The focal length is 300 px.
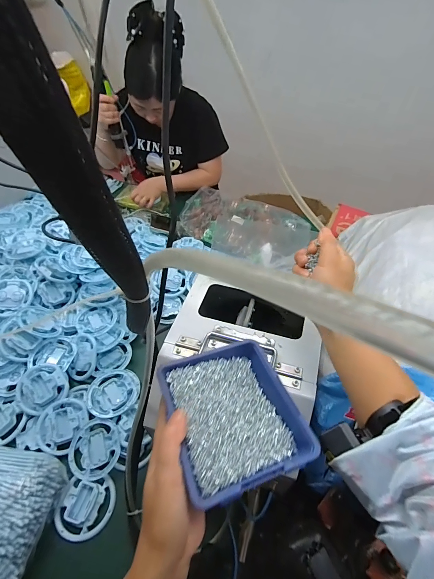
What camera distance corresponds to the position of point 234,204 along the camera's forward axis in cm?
106.9

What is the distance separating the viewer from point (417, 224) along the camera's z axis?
61.6cm

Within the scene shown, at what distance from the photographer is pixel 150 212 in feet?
3.729

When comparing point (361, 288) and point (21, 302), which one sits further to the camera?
point (21, 302)

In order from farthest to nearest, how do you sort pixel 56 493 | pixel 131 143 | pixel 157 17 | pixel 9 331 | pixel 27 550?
1. pixel 131 143
2. pixel 157 17
3. pixel 9 331
4. pixel 56 493
5. pixel 27 550

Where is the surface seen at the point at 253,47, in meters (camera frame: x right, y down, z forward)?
(0.204, -1.347, 1.691)

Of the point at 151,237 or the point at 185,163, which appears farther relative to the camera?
the point at 185,163

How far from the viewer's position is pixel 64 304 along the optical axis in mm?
828

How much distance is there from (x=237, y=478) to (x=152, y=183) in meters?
1.043

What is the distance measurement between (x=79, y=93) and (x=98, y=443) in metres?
2.264

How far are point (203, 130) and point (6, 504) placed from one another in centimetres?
117.0

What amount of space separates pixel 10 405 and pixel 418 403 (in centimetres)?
75.5

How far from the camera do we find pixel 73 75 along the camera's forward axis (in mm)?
2013

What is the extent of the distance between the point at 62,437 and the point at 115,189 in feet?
3.091

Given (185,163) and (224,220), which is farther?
(185,163)

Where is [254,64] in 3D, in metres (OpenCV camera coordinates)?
(0.215, -1.294, 1.747)

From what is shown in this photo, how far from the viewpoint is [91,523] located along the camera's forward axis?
1.738 ft

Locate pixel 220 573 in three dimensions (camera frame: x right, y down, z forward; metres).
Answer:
(0.006, 0.434, 0.465)

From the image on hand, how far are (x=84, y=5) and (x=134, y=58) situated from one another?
17.8 centimetres

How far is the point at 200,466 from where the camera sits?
0.263 meters

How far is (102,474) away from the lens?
22.40 inches

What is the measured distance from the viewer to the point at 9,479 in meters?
0.519

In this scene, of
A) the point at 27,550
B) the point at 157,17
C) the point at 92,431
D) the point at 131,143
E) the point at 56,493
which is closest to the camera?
the point at 27,550
